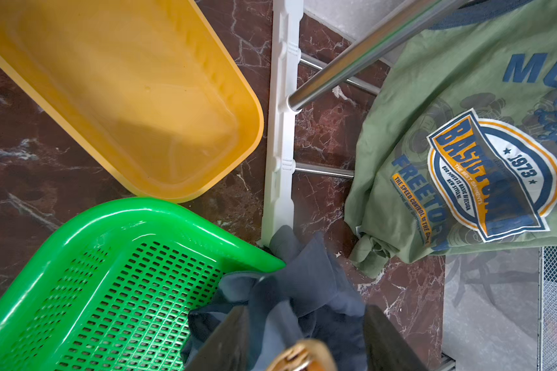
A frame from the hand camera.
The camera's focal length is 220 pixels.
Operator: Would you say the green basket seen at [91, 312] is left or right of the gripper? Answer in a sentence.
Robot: With the gripper as reference, the green basket seen at [91, 312] sits to the left.
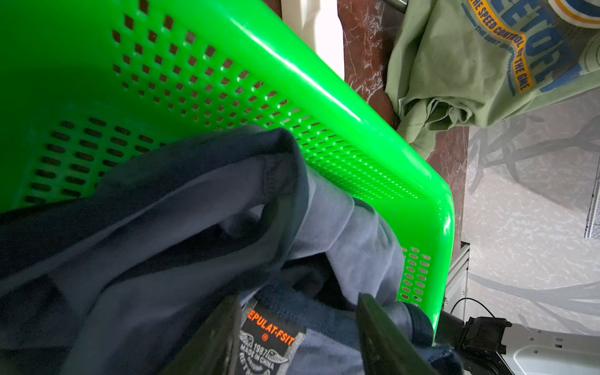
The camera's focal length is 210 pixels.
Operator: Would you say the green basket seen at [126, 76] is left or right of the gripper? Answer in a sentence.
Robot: With the gripper as reference, the green basket seen at [126, 76] sits to the left.
